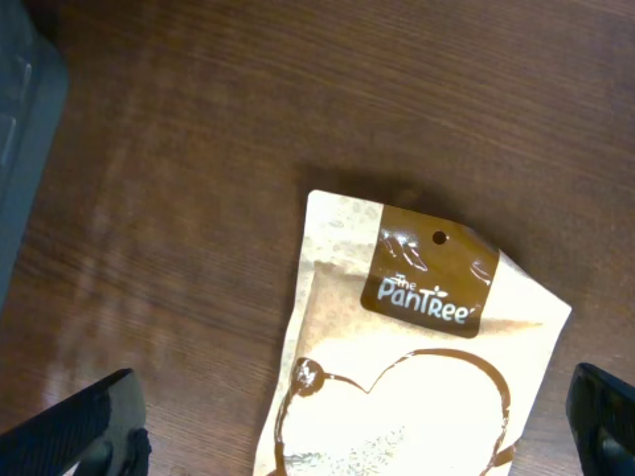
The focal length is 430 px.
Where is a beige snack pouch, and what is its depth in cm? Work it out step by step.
Position in the image: (426, 324)
Opposite edges: (286, 333), (539, 385)
Span in the image = sqrt((539 - 286)^2 + (385 - 333)^2) = 258 px
True span ≈ 15.1 cm
Distance = focal length * true span / span in the image = 430 * 15.1 / 258 = 25.2 cm
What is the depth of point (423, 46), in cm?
27.8
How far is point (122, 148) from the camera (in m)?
0.28
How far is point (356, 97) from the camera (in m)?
0.28
